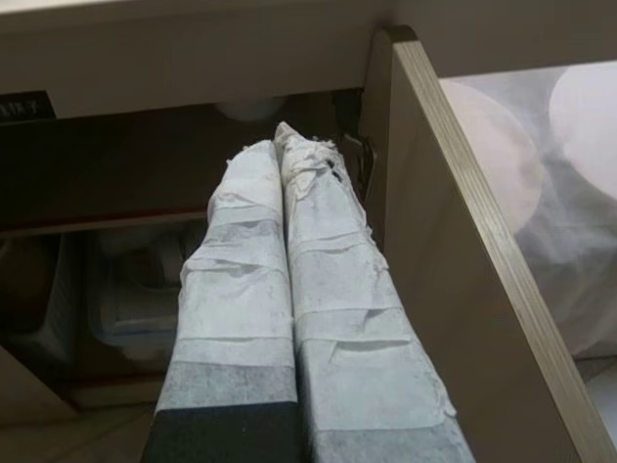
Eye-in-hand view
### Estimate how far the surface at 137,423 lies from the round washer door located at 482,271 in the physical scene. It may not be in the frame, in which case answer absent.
absent

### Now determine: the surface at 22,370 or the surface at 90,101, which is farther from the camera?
The surface at 22,370.

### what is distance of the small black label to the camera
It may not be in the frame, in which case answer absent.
36.6 centimeters.

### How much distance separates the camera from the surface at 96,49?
34.2 centimeters.

